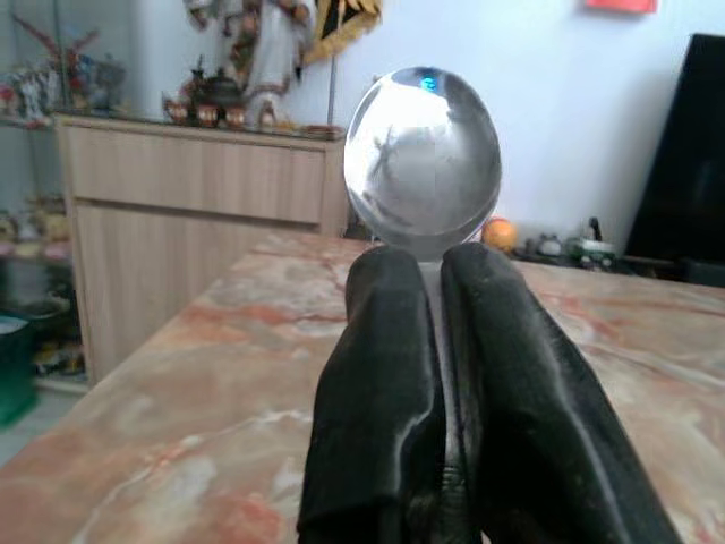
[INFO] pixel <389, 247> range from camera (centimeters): 9.9
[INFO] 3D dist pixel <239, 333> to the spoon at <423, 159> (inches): 15.4
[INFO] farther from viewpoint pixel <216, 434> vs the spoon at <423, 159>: pixel <216, 434>
